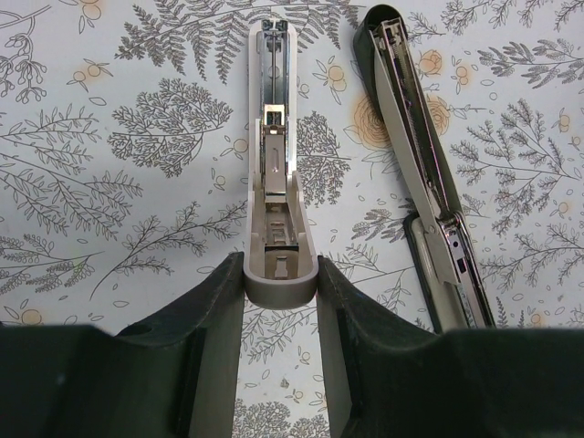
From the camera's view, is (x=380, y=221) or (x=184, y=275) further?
(x=380, y=221)

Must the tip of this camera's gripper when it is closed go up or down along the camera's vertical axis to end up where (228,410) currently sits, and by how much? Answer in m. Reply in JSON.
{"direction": "down", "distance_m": 0.039}

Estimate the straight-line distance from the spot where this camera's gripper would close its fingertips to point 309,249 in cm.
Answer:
1.7

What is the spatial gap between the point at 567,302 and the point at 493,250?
8.9cm

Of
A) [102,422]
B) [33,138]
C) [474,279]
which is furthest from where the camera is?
[474,279]

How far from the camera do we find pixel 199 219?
0.748 ft

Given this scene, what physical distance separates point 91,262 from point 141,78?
11.6 centimetres

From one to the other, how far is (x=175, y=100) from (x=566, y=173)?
0.305 m

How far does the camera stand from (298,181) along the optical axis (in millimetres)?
193

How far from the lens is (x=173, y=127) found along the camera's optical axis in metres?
0.221

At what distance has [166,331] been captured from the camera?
7.2cm

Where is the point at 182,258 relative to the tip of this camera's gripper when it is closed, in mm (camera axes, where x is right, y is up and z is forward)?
(-64, -5, 78)

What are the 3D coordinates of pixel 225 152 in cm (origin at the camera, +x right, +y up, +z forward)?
(-3.8, 4.4, 22.8)

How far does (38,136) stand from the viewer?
0.674 ft

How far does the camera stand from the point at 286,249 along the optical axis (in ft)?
0.472

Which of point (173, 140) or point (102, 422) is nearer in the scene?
point (102, 422)

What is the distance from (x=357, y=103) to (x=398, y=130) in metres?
0.035

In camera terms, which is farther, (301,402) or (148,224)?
(301,402)

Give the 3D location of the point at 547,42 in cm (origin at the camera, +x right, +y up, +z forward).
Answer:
(20.2, 13.9, 27.3)

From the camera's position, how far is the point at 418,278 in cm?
26.4

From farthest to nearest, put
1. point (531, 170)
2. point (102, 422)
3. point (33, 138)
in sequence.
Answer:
point (531, 170) > point (33, 138) > point (102, 422)

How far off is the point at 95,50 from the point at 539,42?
316 mm

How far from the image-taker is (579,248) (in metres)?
0.295

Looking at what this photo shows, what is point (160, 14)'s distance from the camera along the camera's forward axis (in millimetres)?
214

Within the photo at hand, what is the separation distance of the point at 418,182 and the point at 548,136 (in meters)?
0.139

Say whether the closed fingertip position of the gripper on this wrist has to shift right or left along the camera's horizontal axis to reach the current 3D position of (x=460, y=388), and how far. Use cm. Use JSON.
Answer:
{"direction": "right", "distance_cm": 2.0}

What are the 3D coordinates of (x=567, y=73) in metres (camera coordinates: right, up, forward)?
(0.223, 0.117, 0.279)
